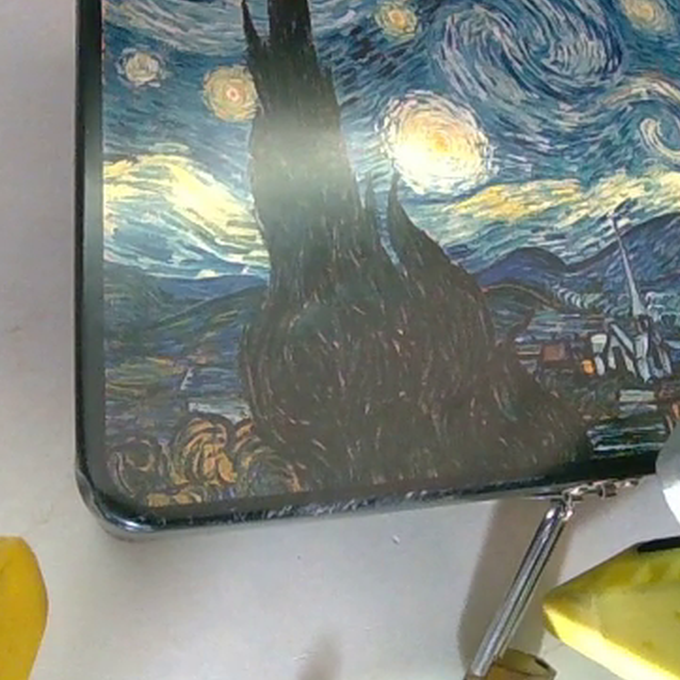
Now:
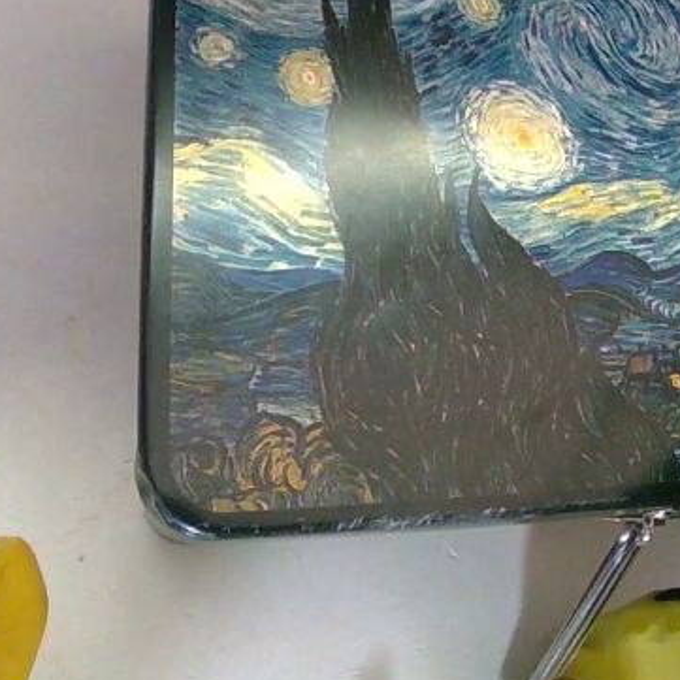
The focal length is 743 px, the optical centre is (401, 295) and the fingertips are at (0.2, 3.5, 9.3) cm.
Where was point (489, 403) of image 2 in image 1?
[410, 394]
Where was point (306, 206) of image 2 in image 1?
[231, 216]
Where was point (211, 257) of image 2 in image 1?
[142, 267]
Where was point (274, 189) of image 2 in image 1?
[200, 201]
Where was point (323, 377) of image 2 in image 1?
[251, 376]
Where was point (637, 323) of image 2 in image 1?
[550, 314]
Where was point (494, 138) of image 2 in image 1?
[412, 145]
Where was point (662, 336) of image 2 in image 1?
[574, 325]
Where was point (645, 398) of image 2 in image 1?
[558, 384]
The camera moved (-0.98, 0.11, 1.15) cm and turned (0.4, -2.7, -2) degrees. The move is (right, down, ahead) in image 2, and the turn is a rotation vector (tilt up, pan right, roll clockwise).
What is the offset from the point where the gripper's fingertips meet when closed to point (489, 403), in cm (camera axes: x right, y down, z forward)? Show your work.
In image 1: (410, 394)
Lens distortion: small
With the camera's turn undone = (410, 394) rotated by (-0.4, 2.7, 2) degrees = (442, 400)
Shift in x = 442 - 489 = -47 px
Pixels from centre = 442 - 401 = 41 px
Depth = (focal length * move right - pixels from centre * move ahead) / shift = (743 * (-0.98) - 41 * 1.15) / (-47) = (-728.14 - 47.15) / (-47) = -775.29 / (-47) = 16.5 cm
Right of the camera = (x - centre x) * depth / focal length = (489 - 401) * 16.5 / 743 = 2.0 cm
Down from the camera = (y - centre y) * depth / focal length = (403 - 295) * 16.5 / 743 = 2.4 cm
Offset = (right, down, depth) - fingertips = (2.0, 2.4, 16.5) - (0.2, 3.5, 9.3) = (1.8, -1.1, 7.2) cm
Would closing now pinch that exact spot? no
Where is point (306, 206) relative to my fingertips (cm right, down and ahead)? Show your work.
In image 1: (231, 216)
Lens distortion: small
With the camera's turn undone = (231, 216) rotated by (-0.4, 2.7, 2) degrees = (270, 217)
Shift in x = 270 - 306 = -36 px
Pixels from centre = 270 - 401 = -131 px
Depth = (focal length * move right - pixels from centre * move ahead) / shift = (743 * (-0.98) - (-131) * 1.15) / (-36) = (-728.14 - (-150.65)) / (-36) = -577.49 / (-36) = 16.0 cm
Right of the camera = (x - centre x) * depth / focal length = (306 - 401) * 16.0 / 743 = -2.0 cm
Down from the camera = (y - centre y) * depth / focal length = (206 - 295) * 16.0 / 743 = -1.9 cm
Offset = (right, down, depth) - fingertips = (-2.0, -1.9, 16.0) - (0.2, 3.5, 9.3) = (-2.2, -5.4, 6.7) cm
Would closing now pinch that exact spot? no
